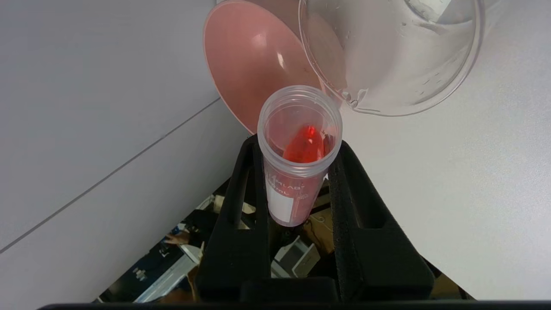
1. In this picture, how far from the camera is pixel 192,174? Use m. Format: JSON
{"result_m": 0.585}
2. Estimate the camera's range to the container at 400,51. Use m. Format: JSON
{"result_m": 0.227}
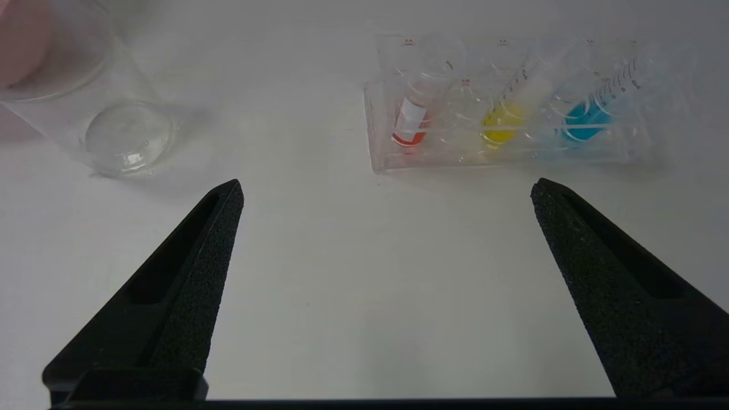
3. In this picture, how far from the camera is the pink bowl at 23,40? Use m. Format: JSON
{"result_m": 0.266}
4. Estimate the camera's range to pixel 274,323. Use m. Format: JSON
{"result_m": 0.267}
